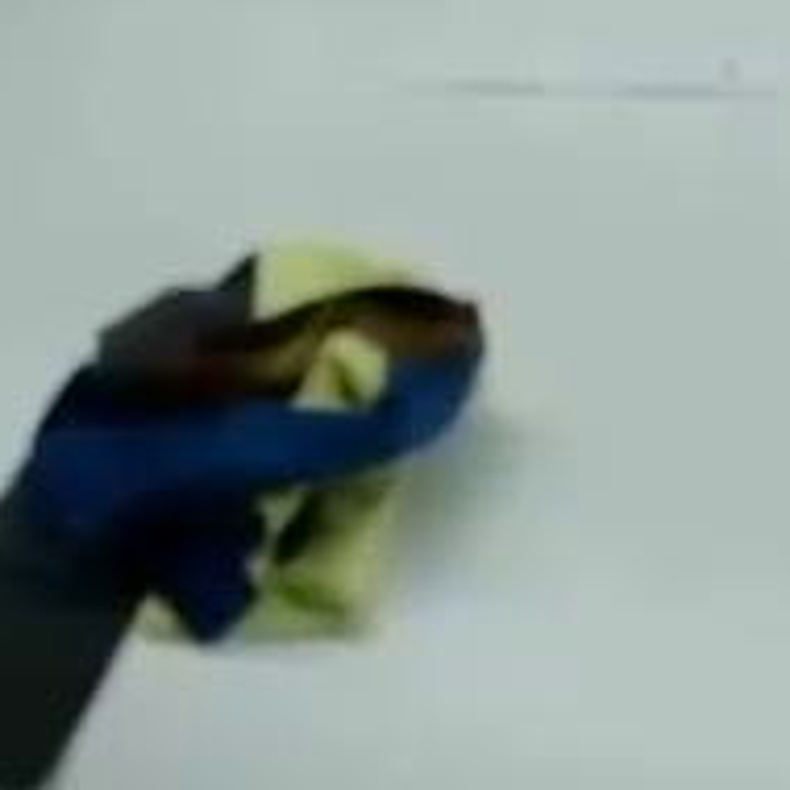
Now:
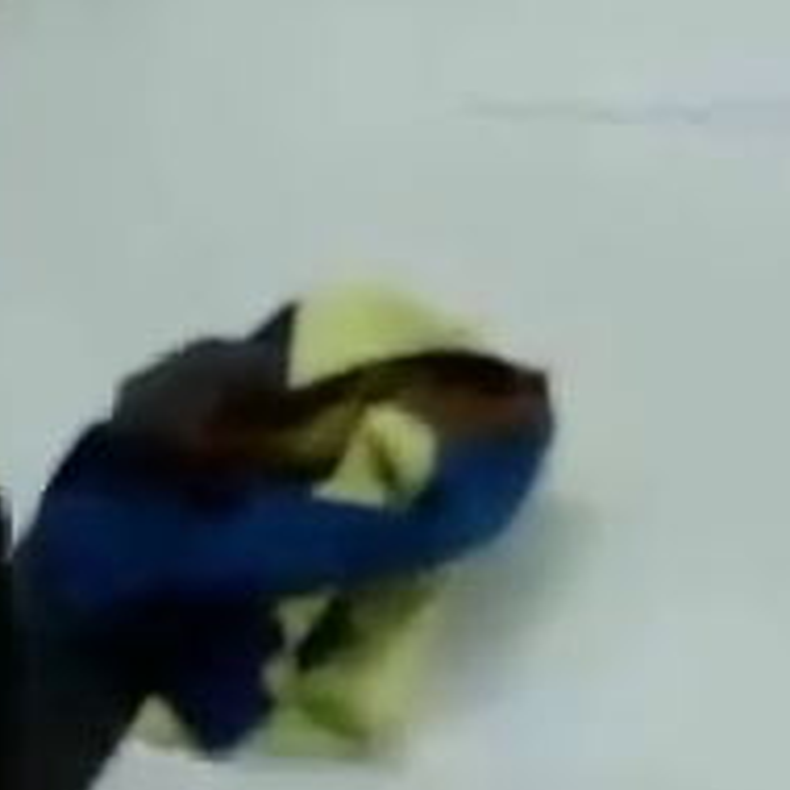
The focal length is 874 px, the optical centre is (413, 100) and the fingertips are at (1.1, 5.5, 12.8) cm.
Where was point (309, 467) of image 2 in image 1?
[279, 386]
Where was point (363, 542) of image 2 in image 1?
[332, 442]
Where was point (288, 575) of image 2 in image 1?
[268, 474]
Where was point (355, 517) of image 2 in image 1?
[323, 422]
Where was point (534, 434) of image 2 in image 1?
[468, 355]
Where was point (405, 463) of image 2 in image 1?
[361, 379]
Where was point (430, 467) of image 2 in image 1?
[383, 381]
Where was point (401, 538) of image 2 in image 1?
[365, 437]
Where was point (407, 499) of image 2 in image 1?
[366, 407]
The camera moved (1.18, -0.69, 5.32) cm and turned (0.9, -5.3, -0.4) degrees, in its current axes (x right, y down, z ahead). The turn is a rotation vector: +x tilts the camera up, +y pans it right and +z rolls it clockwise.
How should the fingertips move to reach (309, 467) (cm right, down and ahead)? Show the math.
Same point in image 1: (279, 386)
Lens distortion: too large to triangulate
Depth by eye ~ 27.2 cm
Right of the camera ~ -3.4 cm
Down from the camera ~ 12.2 cm
Offset = (right, down, depth) - fingertips = (-3.4, 12.2, 27.2) - (1.1, 5.5, 12.8) = (-4.5, 6.7, 14.4) cm
If I closed now, would that point be between the fingertips? no
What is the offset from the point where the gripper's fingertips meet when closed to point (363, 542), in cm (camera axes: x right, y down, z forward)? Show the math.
Same point in image 1: (332, 442)
Lens distortion: too large to triangulate
Depth by eye ~ 23.8 cm
Right of the camera ~ -1.5 cm
Down from the camera ~ 13.2 cm
Offset = (right, down, depth) - fingertips = (-1.5, 13.2, 23.8) - (1.1, 5.5, 12.8) = (-2.6, 7.7, 11.0) cm
If I closed now, would that point be between the fingertips? no
